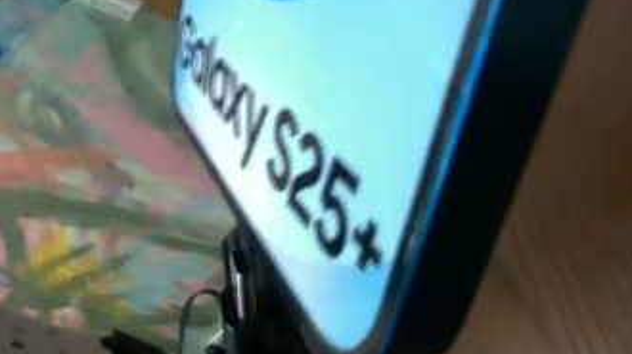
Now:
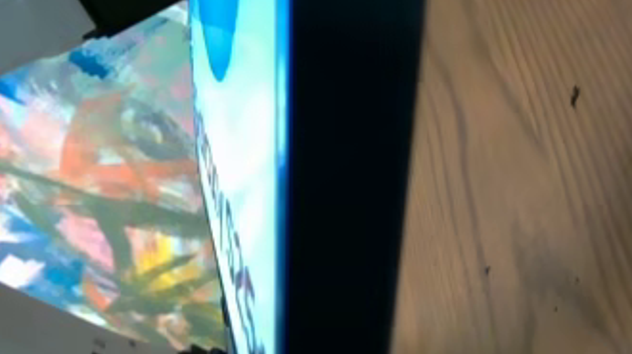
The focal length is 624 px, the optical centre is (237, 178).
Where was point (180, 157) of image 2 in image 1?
[81, 145]
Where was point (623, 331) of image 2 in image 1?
[537, 296]
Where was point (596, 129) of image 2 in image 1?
hidden
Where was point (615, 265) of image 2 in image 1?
[529, 234]
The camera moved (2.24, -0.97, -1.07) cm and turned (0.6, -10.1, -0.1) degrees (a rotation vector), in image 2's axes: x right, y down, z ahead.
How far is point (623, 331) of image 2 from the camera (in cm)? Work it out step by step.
Match in image 1: (537, 296)
Lens distortion: small
Corrected for the turn = (537, 296) rotated by (-0.6, 10.1, 0.1) degrees = (687, 317)
Shift in x = 687 - 623 = 64 px
Pixels from centre = 687 - 237 = 450 px
Depth = (focal length * move right - pixels from centre * move ahead) / shift = (624 * 2.24 - 450 * (-1.07)) / 64 = (1397.76 - (-481.5)) / 64 = 1879.26 / 64 = 29.4 cm
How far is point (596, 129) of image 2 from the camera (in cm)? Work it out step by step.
Match in image 1: hidden, so can't triangulate
Estimated depth ≈ 34.8 cm
